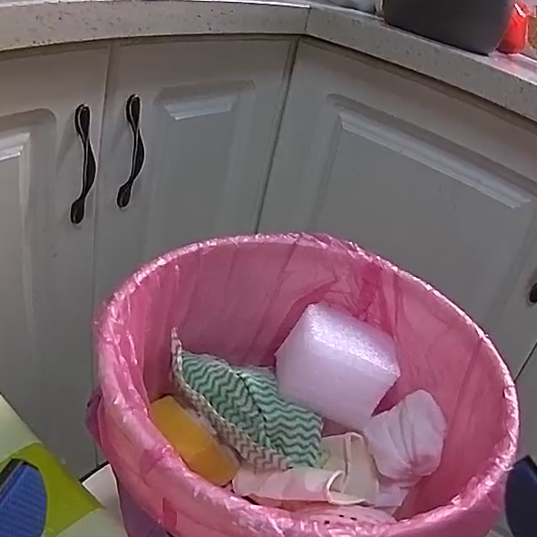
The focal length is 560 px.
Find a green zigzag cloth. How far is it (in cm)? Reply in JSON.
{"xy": [250, 404], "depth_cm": 35.3}
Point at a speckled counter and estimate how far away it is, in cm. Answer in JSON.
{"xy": [8, 10], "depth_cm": 34.7}
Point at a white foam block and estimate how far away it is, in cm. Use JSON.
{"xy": [337, 362], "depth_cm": 35.2}
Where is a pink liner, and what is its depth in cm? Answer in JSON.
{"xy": [324, 527], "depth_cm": 20.8}
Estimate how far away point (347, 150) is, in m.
0.720
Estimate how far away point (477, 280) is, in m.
0.674
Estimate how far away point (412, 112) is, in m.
0.641
